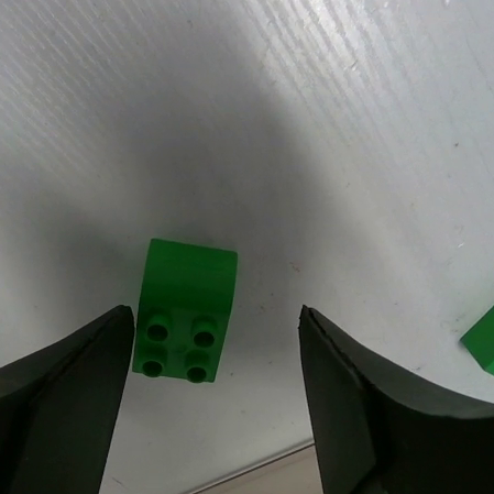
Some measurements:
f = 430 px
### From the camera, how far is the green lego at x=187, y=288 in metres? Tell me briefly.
Seen from the camera, the green lego at x=187, y=288 lies at a depth of 0.145 m.

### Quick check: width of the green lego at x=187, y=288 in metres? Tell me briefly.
The width across the green lego at x=187, y=288 works out to 0.031 m.

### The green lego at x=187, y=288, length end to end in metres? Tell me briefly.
Lengthwise, the green lego at x=187, y=288 comes in at around 0.049 m.

